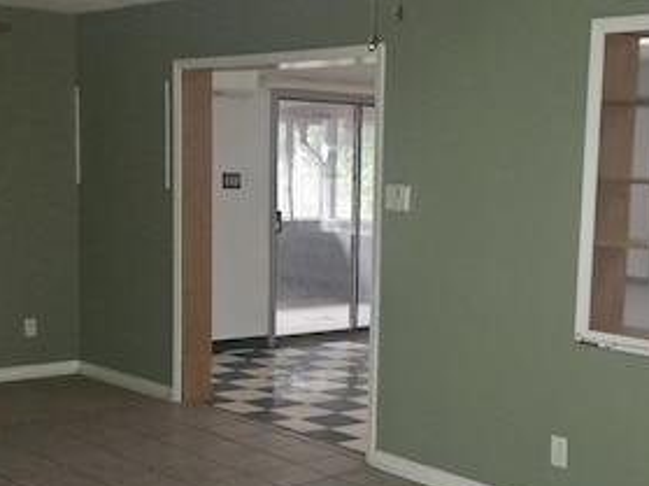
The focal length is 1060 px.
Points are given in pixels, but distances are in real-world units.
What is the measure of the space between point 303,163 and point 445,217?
3.66 meters

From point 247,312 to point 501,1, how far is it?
409 cm

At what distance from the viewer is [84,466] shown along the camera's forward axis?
4848 mm

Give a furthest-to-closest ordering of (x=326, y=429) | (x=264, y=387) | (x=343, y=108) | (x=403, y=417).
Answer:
1. (x=343, y=108)
2. (x=264, y=387)
3. (x=326, y=429)
4. (x=403, y=417)

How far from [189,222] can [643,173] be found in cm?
310

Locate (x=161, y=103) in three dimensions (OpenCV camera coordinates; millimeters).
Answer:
(-911, -785, 6160)

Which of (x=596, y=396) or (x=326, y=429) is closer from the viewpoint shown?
(x=596, y=396)

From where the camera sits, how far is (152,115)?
623 centimetres

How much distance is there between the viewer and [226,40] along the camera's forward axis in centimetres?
565

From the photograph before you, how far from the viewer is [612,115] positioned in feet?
12.7

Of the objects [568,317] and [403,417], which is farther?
[403,417]

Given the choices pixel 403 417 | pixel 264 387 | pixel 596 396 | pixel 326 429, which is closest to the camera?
pixel 596 396

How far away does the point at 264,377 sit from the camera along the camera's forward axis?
681cm

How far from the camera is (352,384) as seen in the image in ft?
21.7

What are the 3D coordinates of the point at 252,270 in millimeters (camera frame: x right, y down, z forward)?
(-511, 207, 7723)

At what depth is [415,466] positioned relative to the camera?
182 inches

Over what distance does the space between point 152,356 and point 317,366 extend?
1.31 meters

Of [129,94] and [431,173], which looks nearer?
[431,173]

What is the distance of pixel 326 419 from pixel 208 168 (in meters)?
1.60

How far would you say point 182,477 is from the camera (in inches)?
184

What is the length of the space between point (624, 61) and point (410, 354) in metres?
1.57

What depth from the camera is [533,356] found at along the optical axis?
409 cm

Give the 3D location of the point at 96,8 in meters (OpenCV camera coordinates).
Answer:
(-1.32, -1.37, 6.43)
